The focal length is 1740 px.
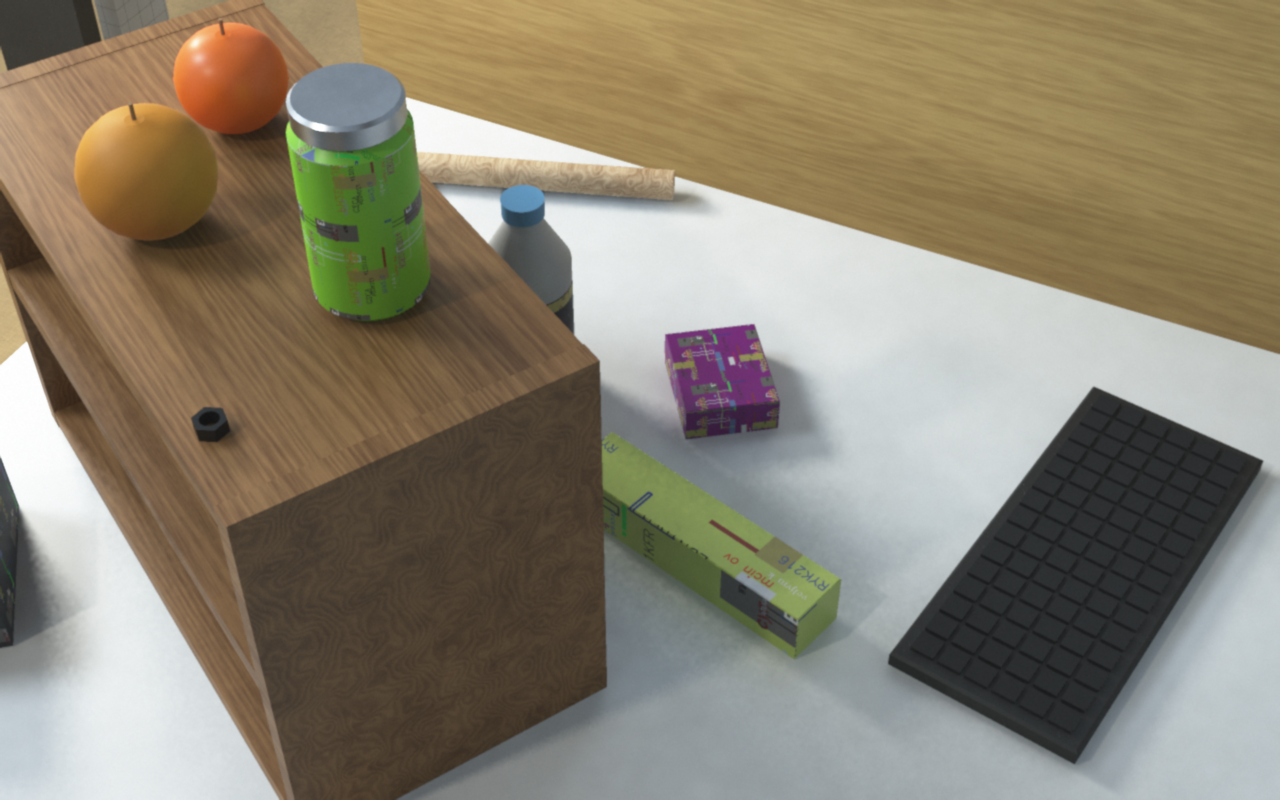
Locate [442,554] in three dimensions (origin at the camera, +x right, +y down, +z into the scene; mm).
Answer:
(-105, 82, 928)

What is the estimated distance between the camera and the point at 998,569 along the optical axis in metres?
1.149

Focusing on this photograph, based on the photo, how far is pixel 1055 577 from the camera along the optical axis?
1.144 metres

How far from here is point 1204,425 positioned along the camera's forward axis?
1.269m

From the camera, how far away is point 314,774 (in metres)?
0.982

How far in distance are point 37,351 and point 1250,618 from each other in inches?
33.14

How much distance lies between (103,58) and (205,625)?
36.6 cm

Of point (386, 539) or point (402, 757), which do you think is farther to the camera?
point (402, 757)

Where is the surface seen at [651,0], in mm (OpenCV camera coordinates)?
(10, -339, 1479)

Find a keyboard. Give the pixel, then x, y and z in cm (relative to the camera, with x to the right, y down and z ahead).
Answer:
[1077, 572], at (28.8, 11.3, 114.7)

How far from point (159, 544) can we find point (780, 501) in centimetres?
42.3

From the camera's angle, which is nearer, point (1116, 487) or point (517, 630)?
point (517, 630)

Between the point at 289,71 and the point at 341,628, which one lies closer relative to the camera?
the point at 341,628

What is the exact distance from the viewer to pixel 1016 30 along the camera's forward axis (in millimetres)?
1342

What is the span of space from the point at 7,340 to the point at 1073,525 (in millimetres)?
1843

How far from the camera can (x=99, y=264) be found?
961mm

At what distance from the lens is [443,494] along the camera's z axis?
898mm

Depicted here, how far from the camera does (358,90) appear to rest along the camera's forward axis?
859 mm
